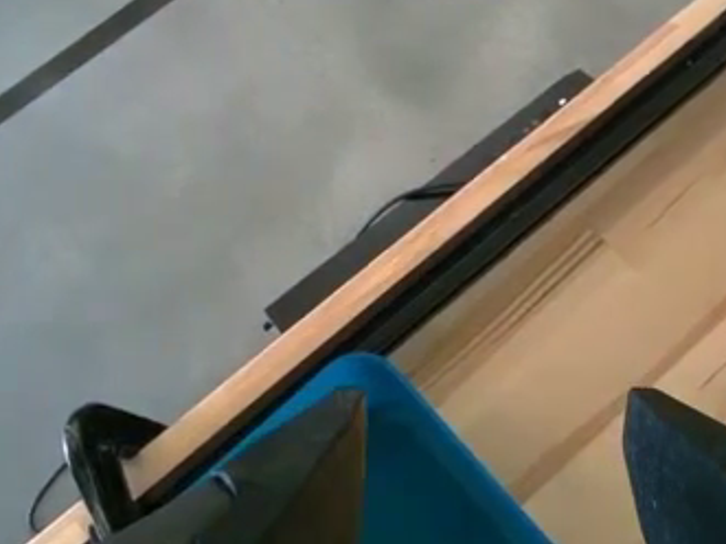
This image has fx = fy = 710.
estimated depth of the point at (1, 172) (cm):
164.0
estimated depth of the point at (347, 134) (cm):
148.7
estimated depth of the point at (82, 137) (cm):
163.1
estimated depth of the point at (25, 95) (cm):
171.9
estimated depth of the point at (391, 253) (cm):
36.8
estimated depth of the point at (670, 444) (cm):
8.6
